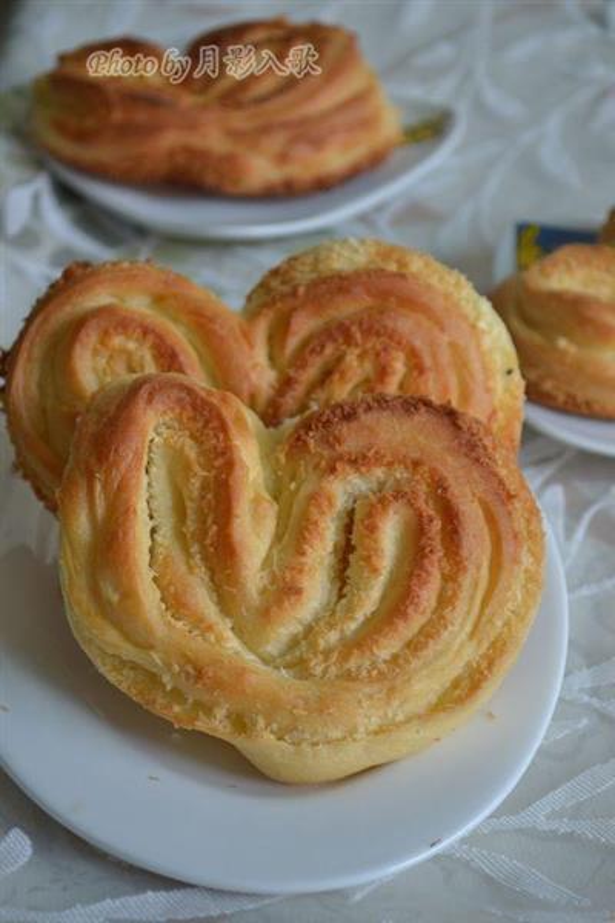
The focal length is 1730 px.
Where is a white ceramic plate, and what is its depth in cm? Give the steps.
Location: (274, 209)
Opposite edges: (71, 188), (452, 145)
Size in the image = √((452 − 71)² + (188 − 145)²) = 383 px
True size ≈ 14.1 cm
Distance from the camera = focal length × true size / size in the image = 1730 × 14.1 / 383 = 63.7 cm
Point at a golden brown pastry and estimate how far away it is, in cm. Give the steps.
Location: (299, 568)
Opposite edges: (63, 522), (529, 619)
Size in the image = √((529 − 63)² + (619 − 522)²) = 476 px
True size ≈ 12.4 cm
Distance from the camera = focal length × true size / size in the image = 1730 × 12.4 / 476 = 45.1 cm
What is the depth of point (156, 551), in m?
0.450
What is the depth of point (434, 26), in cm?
75.2
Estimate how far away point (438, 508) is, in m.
0.453
